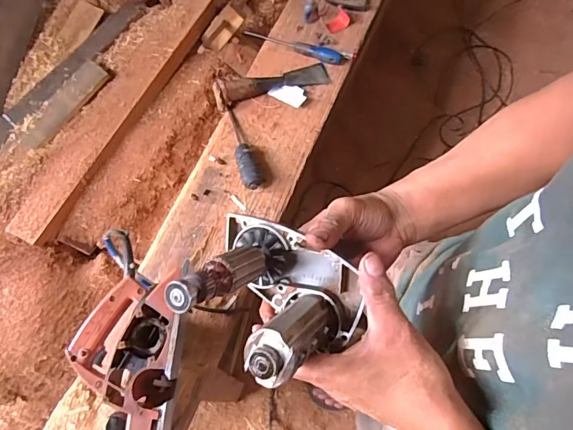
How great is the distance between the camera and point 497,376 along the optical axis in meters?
0.313

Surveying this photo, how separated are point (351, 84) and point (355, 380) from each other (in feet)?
4.930

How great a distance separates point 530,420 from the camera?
0.270m

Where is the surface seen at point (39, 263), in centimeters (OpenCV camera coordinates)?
(-57.8, 11.4, 100.4)

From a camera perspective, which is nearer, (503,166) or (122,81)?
(503,166)

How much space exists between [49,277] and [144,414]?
0.582 m

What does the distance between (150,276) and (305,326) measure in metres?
0.505

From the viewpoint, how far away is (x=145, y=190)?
3.239 ft

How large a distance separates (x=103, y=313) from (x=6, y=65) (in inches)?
33.57

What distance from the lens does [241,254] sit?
341 mm

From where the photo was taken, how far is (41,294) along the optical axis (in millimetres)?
994

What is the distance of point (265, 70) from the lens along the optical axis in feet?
3.017

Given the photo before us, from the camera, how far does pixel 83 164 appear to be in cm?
95.7

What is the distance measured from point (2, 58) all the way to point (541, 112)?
1238 mm

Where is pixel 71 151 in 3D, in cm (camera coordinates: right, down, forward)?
(-49.7, -14.7, 98.9)

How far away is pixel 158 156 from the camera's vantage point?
997 millimetres

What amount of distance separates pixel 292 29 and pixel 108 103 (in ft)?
1.530

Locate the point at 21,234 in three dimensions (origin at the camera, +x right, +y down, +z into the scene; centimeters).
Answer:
(-56.8, 4.2, 91.6)

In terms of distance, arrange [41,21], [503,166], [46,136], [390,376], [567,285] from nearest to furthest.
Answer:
[567,285] < [390,376] < [503,166] < [46,136] < [41,21]

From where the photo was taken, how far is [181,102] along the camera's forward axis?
3.461ft

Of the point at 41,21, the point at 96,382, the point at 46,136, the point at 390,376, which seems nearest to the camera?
the point at 390,376

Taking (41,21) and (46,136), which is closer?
(46,136)

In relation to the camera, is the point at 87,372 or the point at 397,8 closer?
the point at 87,372
